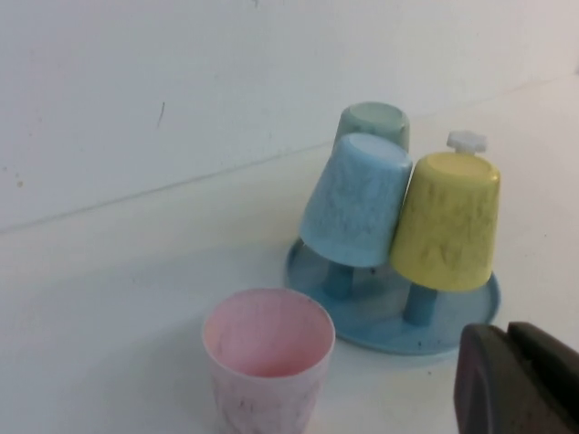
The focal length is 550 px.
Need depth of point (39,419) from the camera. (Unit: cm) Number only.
36.8
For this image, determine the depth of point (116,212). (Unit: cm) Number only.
58.6
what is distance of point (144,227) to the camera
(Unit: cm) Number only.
56.5
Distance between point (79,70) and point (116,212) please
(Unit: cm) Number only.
14.9
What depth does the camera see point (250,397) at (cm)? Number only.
29.4
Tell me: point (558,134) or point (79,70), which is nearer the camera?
point (79,70)
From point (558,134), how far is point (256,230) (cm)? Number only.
48.6
